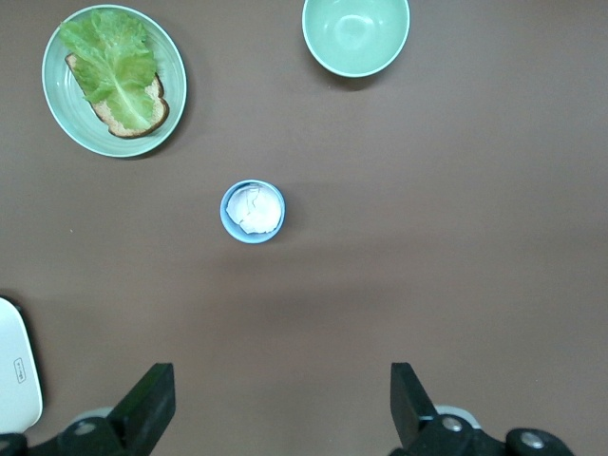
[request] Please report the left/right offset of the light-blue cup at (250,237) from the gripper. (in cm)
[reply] 6.7 cm to the left
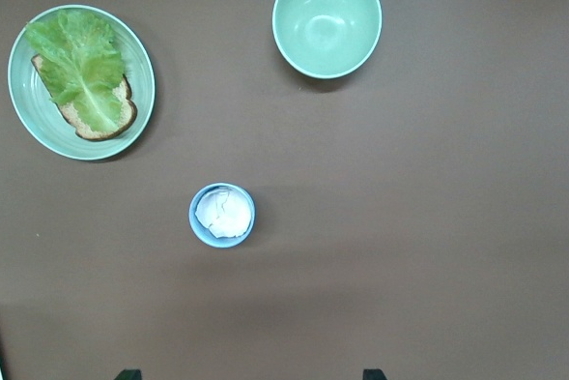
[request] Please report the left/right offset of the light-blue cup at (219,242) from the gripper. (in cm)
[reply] 6.7 cm to the left
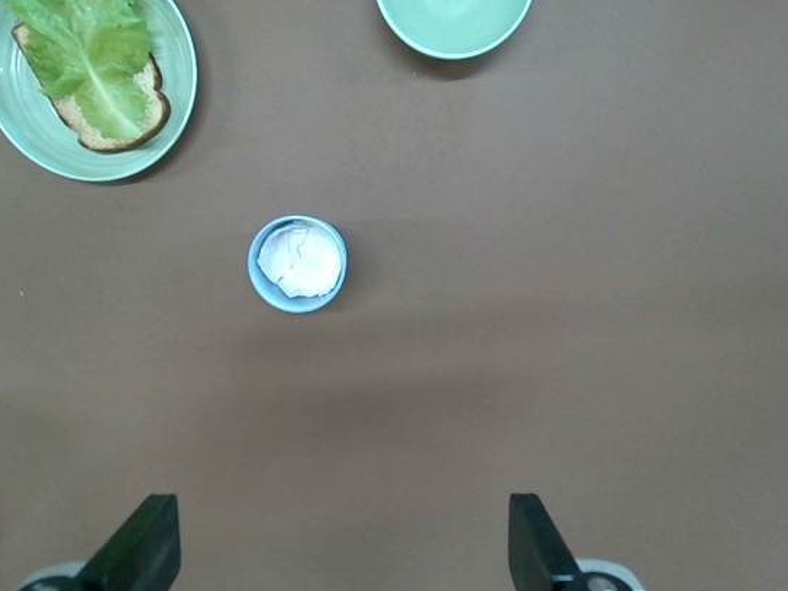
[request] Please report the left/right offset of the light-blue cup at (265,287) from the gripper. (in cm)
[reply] 9.2 cm to the left
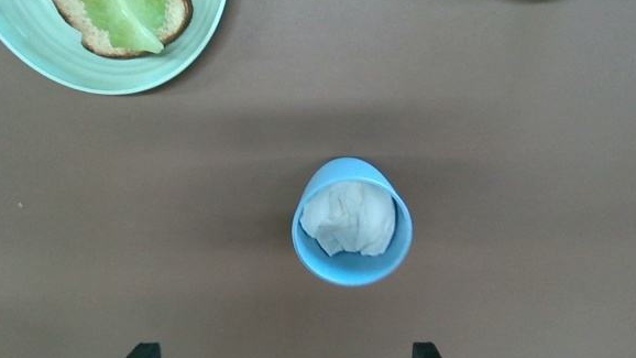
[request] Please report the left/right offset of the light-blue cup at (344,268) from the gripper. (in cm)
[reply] 3.2 cm to the right
